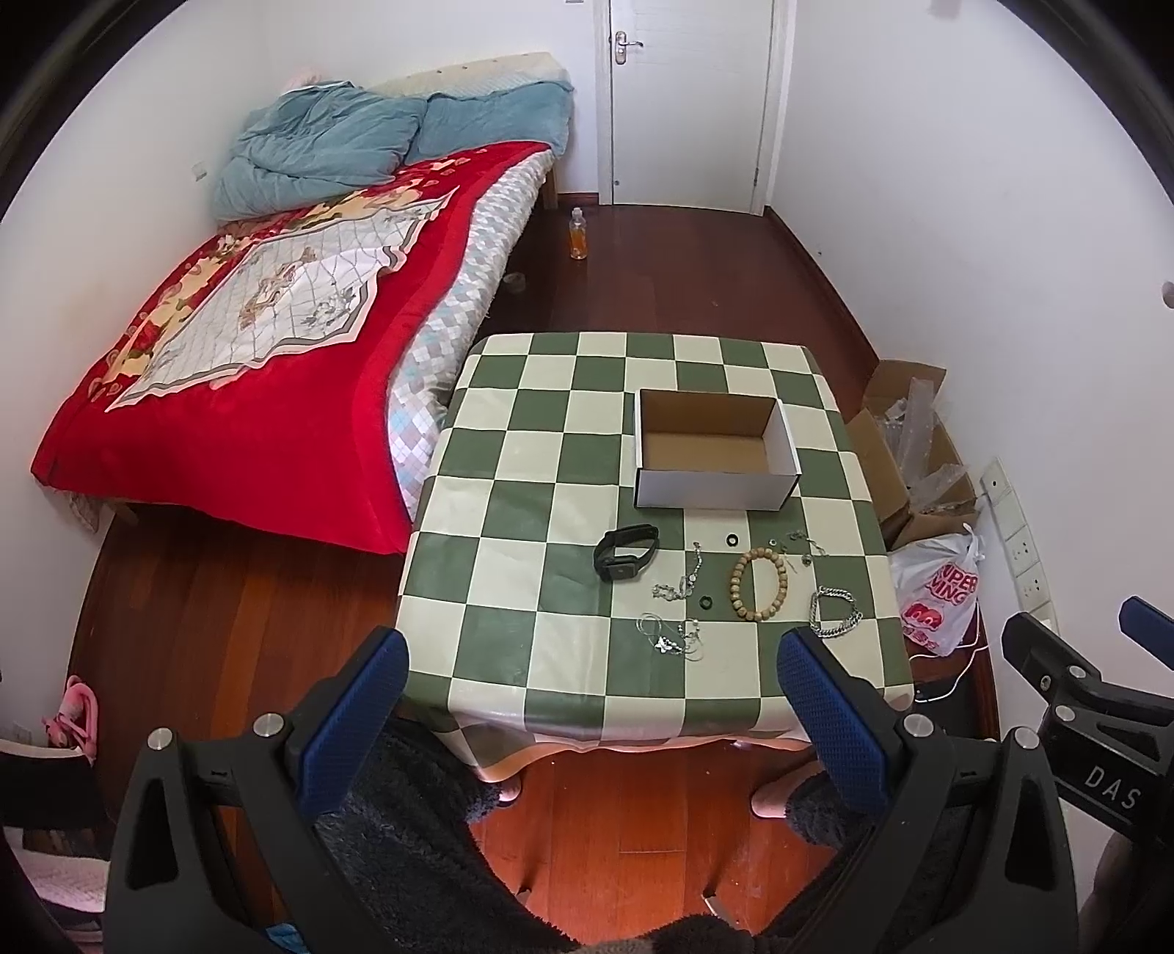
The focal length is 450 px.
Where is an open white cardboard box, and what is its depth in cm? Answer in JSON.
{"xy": [715, 459], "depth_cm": 54.4}
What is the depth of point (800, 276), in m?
1.674
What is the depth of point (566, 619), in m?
0.437
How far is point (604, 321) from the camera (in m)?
1.445
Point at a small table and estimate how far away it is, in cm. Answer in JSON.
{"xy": [513, 456], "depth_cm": 55.5}
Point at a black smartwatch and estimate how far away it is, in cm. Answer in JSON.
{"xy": [624, 556], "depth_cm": 44.2}
